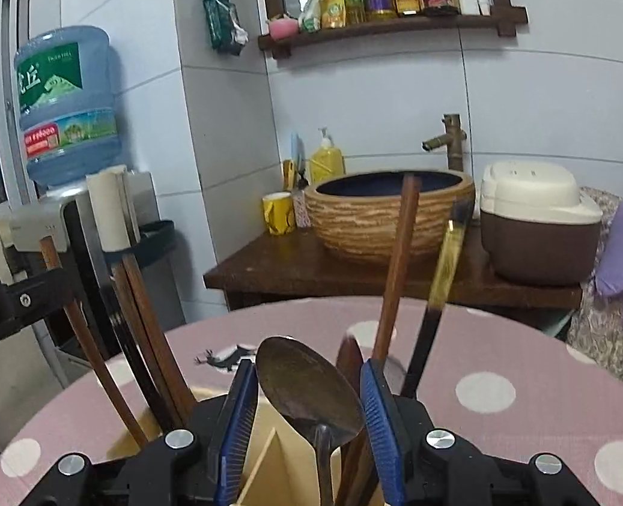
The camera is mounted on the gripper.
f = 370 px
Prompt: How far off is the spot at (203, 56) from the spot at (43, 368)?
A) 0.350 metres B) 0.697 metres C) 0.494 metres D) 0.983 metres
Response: D) 0.983 metres

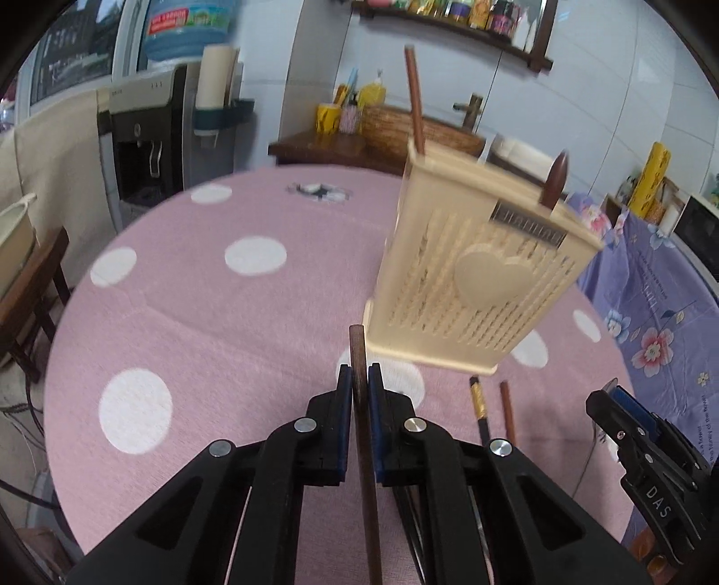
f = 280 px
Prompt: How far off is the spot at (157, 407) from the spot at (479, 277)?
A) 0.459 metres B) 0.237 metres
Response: B) 0.237 metres

